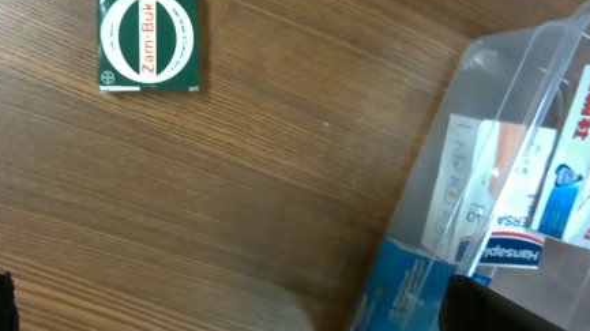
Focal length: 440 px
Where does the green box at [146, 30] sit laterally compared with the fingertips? Roughly 5.2cm to the left for the green box at [146, 30].
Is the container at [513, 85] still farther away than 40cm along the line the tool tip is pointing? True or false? False
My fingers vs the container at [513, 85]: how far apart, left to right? It comes to 17.6cm to the right.
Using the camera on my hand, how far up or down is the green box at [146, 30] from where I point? A correction of 1.2cm up.
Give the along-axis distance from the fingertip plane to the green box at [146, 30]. The green box at [146, 30]: 20.9cm.
